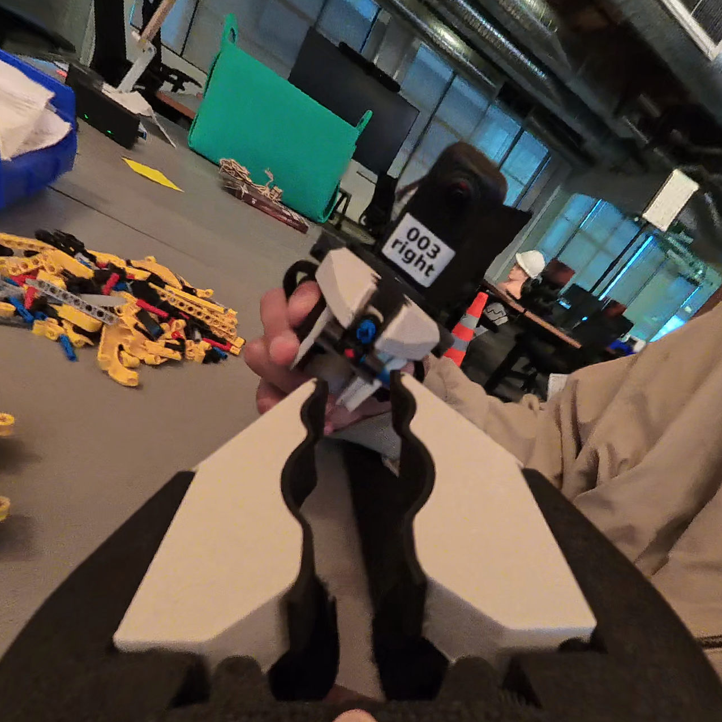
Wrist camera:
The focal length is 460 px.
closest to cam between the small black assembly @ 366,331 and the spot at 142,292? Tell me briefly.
The small black assembly @ 366,331 is closer to the camera.

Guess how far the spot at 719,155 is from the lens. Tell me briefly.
Estimated at 478.5 centimetres.

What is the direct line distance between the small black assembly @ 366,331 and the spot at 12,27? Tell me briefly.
About 162.8 centimetres, straight-line.

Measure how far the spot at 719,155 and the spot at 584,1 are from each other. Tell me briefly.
195.1 centimetres or so.

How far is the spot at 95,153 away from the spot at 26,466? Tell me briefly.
They're about 70.5 centimetres apart.

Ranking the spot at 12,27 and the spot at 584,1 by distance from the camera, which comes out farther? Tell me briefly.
That's the spot at 584,1.

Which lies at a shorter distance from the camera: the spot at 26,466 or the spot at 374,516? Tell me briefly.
The closer one is the spot at 26,466.

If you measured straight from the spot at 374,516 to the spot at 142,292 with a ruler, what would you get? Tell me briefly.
Best guess: 25.6 centimetres.

